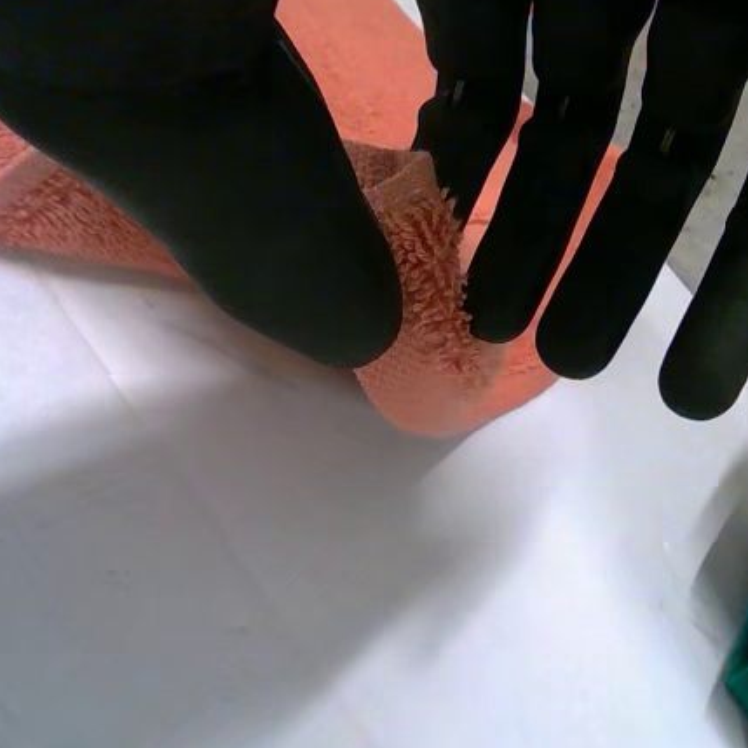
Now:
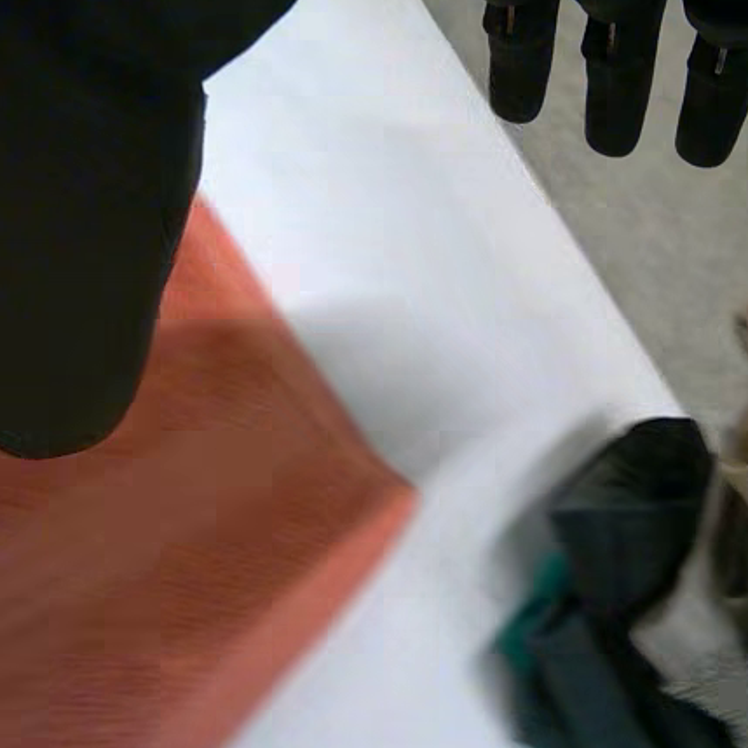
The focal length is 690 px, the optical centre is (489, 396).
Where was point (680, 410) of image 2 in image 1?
out of view
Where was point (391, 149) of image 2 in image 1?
hidden
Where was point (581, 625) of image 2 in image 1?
out of view
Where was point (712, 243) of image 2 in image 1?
out of view
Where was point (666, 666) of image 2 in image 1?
out of view
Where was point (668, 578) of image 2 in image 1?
out of view
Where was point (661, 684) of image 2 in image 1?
out of view
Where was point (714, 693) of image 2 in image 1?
out of view
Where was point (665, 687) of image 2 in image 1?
out of view
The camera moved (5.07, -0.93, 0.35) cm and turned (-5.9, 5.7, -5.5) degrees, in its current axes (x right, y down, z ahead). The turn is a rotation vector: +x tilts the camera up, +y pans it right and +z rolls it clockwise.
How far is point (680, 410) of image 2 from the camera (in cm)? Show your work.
Same point in image 1: out of view, so can't triangulate
Depth by eye ≈ 63.4 cm
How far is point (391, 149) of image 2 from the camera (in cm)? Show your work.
Same point in image 1: hidden, so can't triangulate
Depth by eye ≈ 41.9 cm
